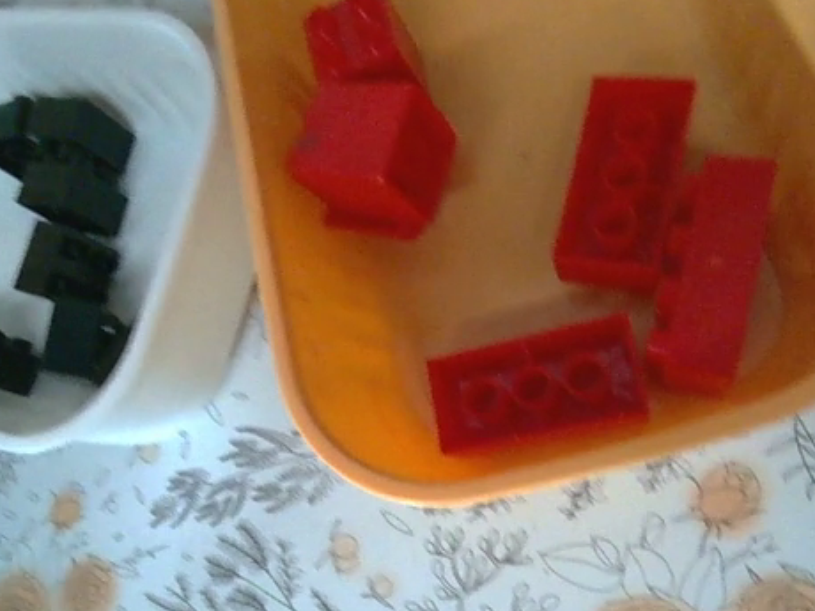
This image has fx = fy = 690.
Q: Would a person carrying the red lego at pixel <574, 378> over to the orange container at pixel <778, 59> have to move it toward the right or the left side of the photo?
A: right
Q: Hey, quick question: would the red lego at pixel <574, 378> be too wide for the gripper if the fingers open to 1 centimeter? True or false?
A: True
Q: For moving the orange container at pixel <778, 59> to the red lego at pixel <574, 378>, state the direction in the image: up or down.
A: down
